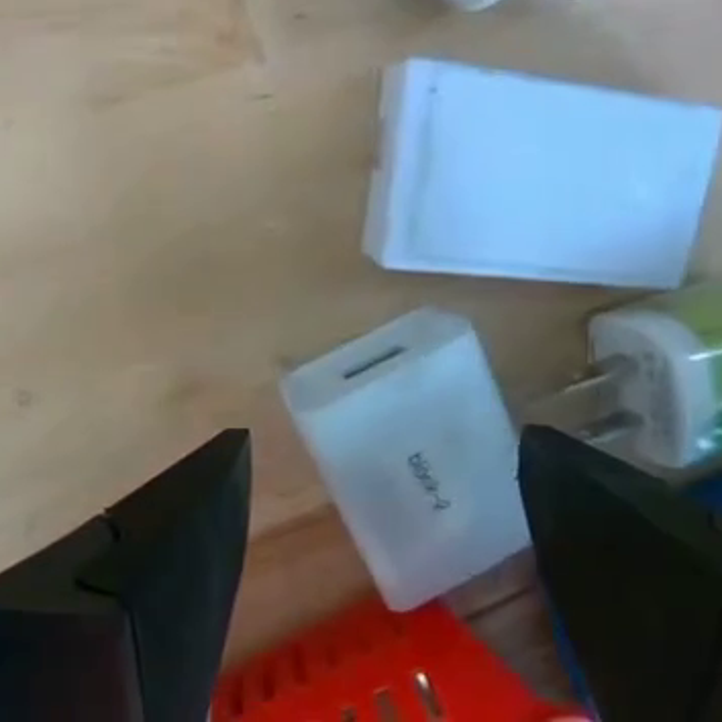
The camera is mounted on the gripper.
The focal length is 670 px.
Q: Where does the red tray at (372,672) sit relative to the end effector, in its frame, along all three axes? Roughly is fine.
A: 0 centimetres to the left, 5 centimetres down, 1 centimetre forward
Q: What two moves in the plane normal to the approach direction would put the TCP in line with the white charger? Roughly is fine.
A: 0 centimetres to the right, 1 centimetre down
Q: What's the depth to the white charger? Roughly is fine.
A: 12 centimetres
